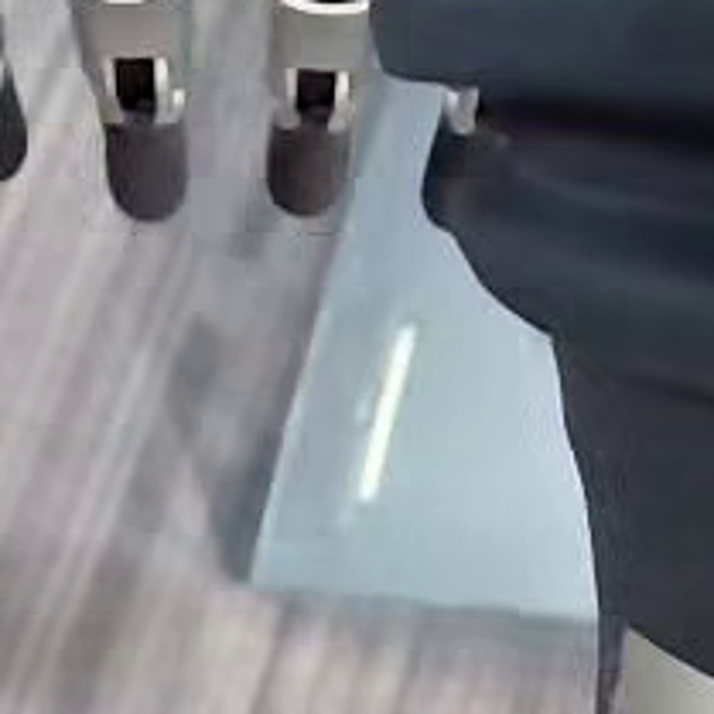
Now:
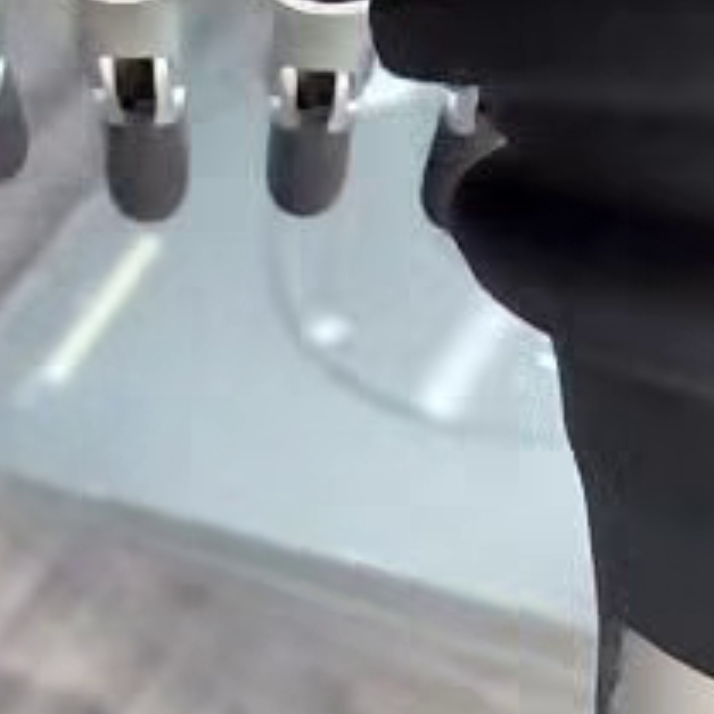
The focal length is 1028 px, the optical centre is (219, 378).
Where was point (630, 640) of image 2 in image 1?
on the gripper
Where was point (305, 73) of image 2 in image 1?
on the gripper
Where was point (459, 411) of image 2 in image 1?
out of view
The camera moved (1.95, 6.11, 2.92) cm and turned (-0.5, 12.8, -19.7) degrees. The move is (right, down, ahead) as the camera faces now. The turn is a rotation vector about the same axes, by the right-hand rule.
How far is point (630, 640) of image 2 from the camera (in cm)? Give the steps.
Same point in image 1: it moves with the camera, so can't triangulate
Depth ≈ 6.9 cm
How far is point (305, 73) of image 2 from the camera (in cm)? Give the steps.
Same point in image 1: it moves with the camera, so can't triangulate
Depth ≈ 15.1 cm
